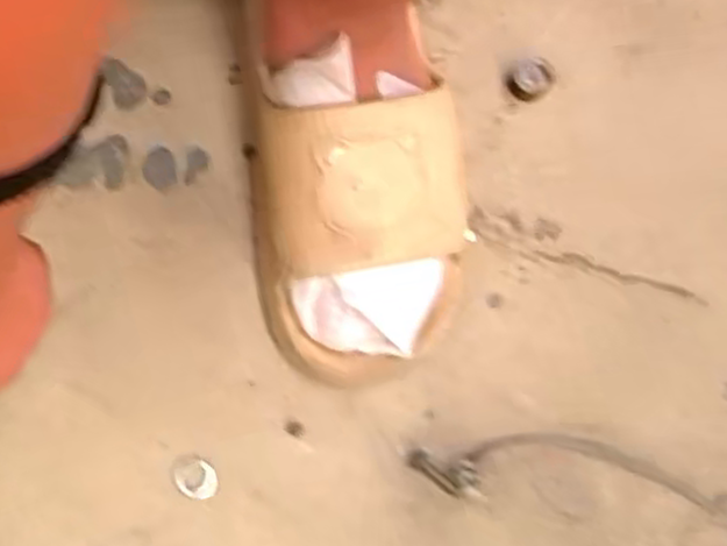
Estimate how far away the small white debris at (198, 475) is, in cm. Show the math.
Opposite edges: (171, 479), (218, 479)
Real span ≈ 2.6 cm
Apparent span = 218 − 171 = 47 px
Focal length ≈ 900 px
Distance = focal length × real span ÷ apparent span = 900 × 2.6 ÷ 47 = 49.8 cm
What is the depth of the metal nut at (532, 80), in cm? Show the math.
Opposite edges: (503, 80), (555, 80)
Real span ≈ 3.2 cm
Apparent span = 555 − 503 = 52 px
Distance = focal length × real span ÷ apparent span = 900 × 3.2 ÷ 52 = 55.4 cm
